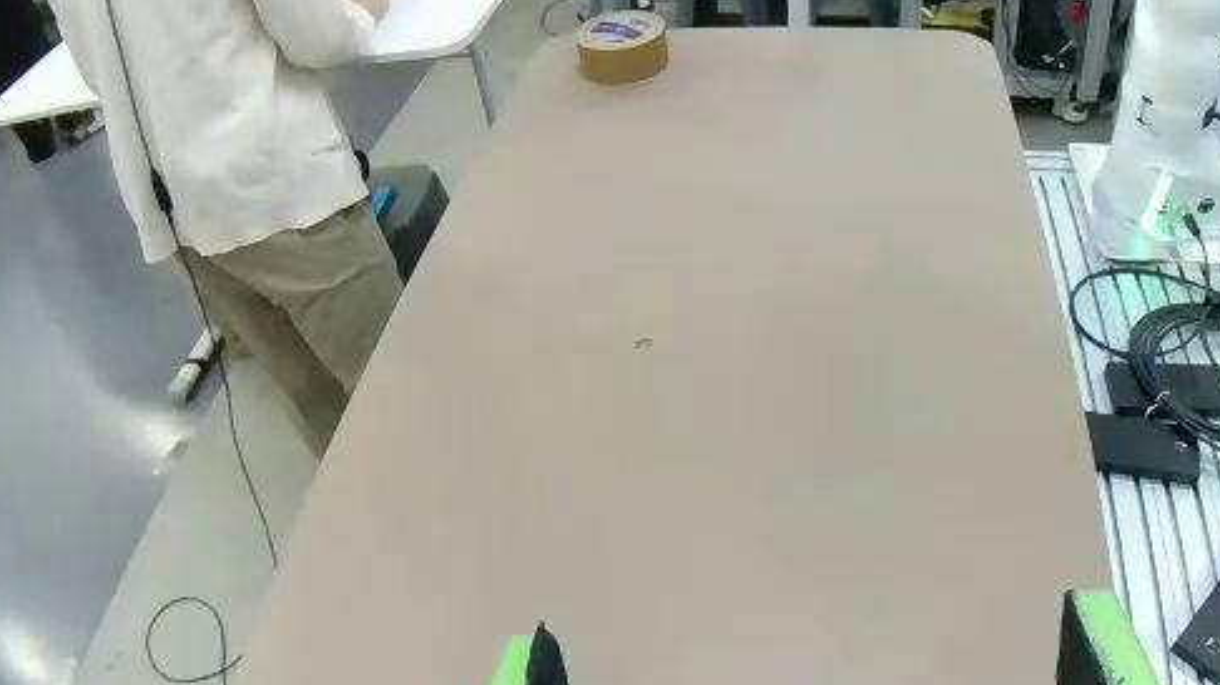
the tape roll, width
In inches, please. Tell me briefly. Around 4.3 in across.
Depth reading at the tape roll (inches)? Tell me briefly. Around 41.3 in.
